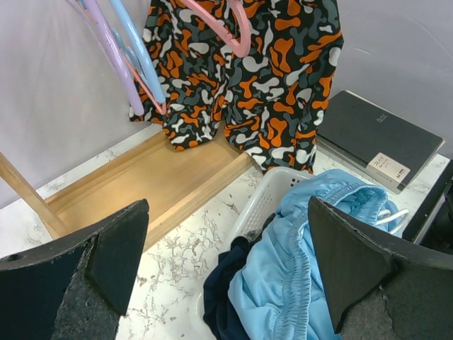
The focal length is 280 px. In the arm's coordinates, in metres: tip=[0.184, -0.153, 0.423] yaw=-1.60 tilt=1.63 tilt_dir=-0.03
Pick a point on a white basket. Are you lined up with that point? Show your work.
White basket: at (279, 180)
Spot straight below the gripper: (238, 327)
Error right in the picture ≈ 0.089 m
Error up in the picture ≈ 0.293 m
Picture right, in the arm's axes = (cos(yaw), sin(yaw)) = (cos(-1.60), sin(-1.60)) = (-0.029, -1.000)
Picture up, in the arm's axes = (-sin(yaw), cos(yaw)) = (1.000, -0.029)
Move = error right · picture right + error up · picture up = 0.089 · (-0.029, -1.000) + 0.293 · (1.000, -0.029) = (0.290, -0.097) m
New position = tip + move = (0.184, -0.153) + (0.290, -0.097) = (0.474, -0.250) m
Length of the move = √(0.290² + (-0.097)²) = 0.306 m
Lined up (within 0.02 m)? 0.306 ≥ 0.02, so no
